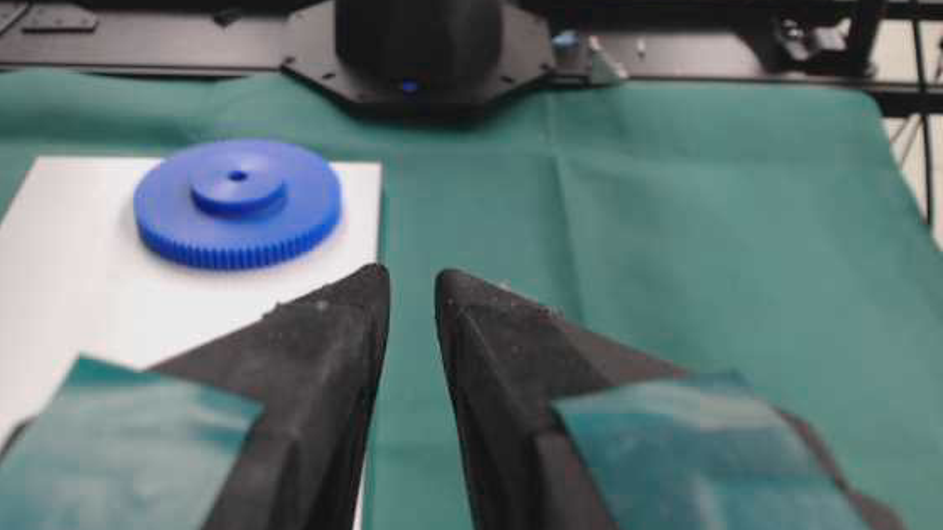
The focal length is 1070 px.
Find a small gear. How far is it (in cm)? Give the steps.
Position in the image: (237, 205)
Edges: (135, 205), (339, 205)
Span in pixels = 339 - 135 = 204 px
Actual span ≈ 10.4 cm
Distance = focal length * actual span / span in pixels = 1070 * 10.4 / 204 = 54.5 cm
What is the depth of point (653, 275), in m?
0.530
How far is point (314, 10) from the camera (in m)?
0.774
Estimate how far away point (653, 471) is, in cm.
7.6
